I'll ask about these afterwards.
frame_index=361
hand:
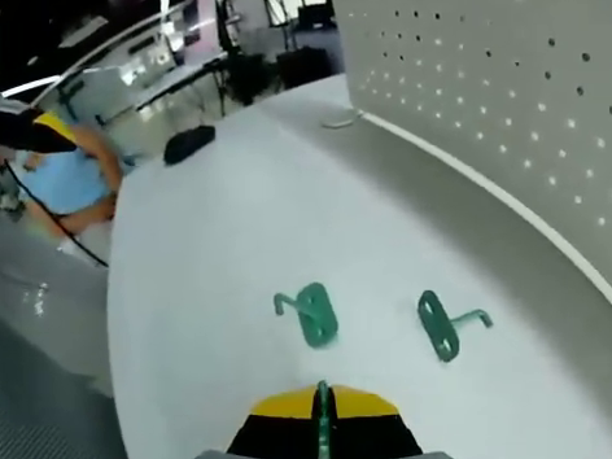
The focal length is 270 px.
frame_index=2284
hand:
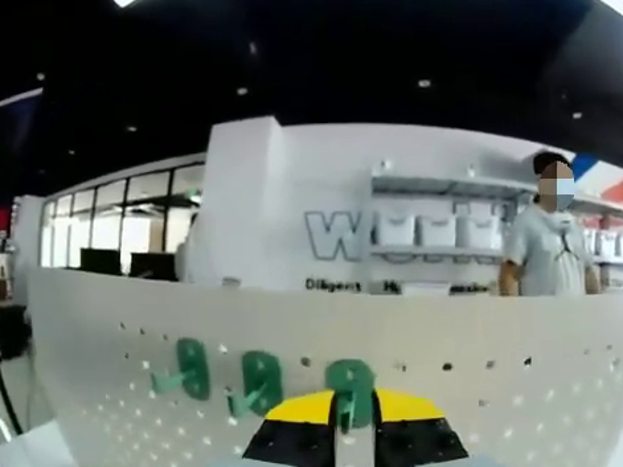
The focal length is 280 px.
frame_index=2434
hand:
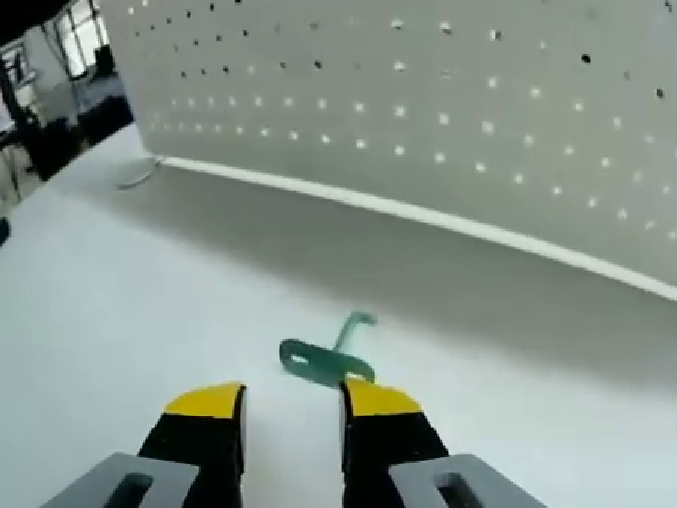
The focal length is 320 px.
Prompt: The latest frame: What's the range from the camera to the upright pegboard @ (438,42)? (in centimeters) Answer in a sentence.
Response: Its depth is about 13.3 centimetres.

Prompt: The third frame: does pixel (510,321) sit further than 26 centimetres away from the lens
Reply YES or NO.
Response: NO

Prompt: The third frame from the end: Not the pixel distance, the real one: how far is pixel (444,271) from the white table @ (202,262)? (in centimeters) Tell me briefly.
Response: About 20.0 centimetres, straight-line.

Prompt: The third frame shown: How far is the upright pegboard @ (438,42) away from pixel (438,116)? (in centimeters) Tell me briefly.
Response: Approximately 4.3 centimetres.

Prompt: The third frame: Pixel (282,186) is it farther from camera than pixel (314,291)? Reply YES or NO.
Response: YES

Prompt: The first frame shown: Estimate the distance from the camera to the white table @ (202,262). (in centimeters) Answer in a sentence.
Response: The white table @ (202,262) sits about 23.6 centimetres away.

